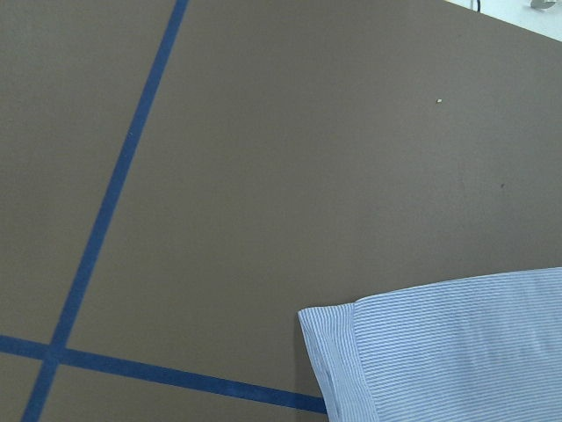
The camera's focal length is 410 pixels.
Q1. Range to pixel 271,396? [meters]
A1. 0.285 meters.

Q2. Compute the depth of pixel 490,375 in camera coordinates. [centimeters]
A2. 31.8 centimeters.

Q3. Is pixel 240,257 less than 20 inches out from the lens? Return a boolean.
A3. True

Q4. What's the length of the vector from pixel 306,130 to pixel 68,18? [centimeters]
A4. 21.4 centimeters.

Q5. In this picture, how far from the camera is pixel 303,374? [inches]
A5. 11.5 inches.

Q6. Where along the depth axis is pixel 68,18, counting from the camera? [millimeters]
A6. 329 millimeters.

